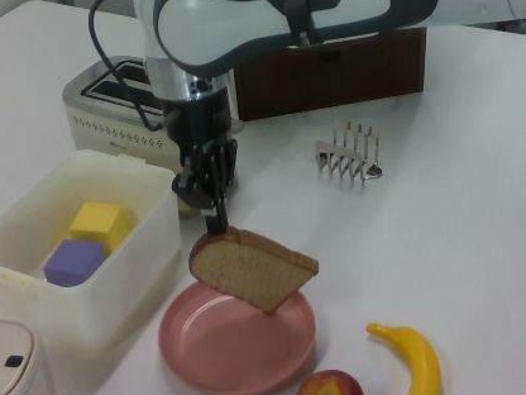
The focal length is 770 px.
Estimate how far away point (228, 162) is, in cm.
92.2
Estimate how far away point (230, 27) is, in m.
0.664
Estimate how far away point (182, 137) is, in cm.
84.1
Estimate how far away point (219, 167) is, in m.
0.892
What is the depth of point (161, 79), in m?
0.817
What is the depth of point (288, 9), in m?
0.645
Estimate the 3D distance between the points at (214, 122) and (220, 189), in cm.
10.1
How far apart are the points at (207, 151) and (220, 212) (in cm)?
8.0
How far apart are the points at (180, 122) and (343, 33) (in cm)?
25.8
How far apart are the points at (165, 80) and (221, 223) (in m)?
0.197
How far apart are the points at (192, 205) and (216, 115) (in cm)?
11.3
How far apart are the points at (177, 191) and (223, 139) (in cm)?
9.5
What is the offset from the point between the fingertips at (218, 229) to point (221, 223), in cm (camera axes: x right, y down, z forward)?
0.5, -1.0, -1.5
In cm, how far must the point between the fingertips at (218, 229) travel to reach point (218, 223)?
1.9
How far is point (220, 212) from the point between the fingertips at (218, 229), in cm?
3.1
